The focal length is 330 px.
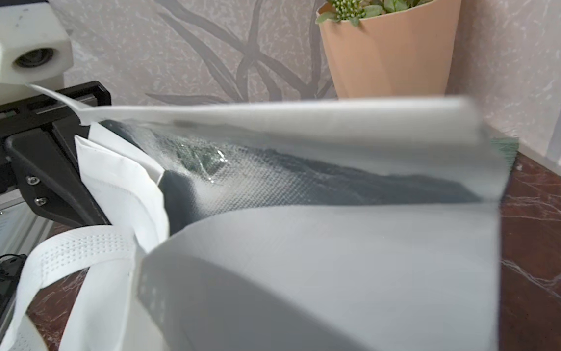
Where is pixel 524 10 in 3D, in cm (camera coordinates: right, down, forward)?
(30.8, -19.2, 41.3)

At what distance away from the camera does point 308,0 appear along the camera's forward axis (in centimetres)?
66.1

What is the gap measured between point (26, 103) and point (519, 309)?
40.9cm

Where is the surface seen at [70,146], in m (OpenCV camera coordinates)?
(-0.131, -0.016, 0.213)

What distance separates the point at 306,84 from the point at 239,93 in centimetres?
15.0

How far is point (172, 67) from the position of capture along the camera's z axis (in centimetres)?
66.2

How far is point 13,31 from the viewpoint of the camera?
0.522 feet

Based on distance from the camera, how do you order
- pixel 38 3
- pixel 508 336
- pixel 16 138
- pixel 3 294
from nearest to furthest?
1. pixel 38 3
2. pixel 16 138
3. pixel 508 336
4. pixel 3 294

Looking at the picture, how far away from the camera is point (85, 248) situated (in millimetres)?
177

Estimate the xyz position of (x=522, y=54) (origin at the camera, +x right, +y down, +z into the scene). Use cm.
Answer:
(32.2, -14.9, 43.6)

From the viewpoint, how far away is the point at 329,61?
0.506 m

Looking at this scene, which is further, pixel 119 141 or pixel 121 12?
pixel 121 12

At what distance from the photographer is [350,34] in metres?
0.434

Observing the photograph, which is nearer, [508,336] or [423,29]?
[508,336]

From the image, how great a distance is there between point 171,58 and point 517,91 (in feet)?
1.918

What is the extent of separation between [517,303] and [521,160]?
20.8 cm

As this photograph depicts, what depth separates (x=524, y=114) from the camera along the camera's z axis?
0.455 m

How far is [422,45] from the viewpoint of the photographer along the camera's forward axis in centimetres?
42.8

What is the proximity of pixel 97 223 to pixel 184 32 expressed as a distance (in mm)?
519

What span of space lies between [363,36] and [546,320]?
0.343 meters

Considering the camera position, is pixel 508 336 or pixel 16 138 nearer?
pixel 16 138

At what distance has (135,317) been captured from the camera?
7.5cm

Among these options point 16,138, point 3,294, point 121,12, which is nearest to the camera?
point 16,138
